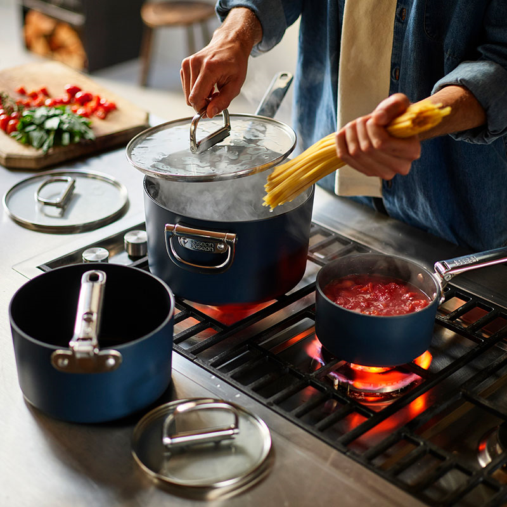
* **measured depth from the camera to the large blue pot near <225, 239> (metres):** 1.22
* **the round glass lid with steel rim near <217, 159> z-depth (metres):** 1.33
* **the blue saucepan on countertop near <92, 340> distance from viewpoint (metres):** 1.07
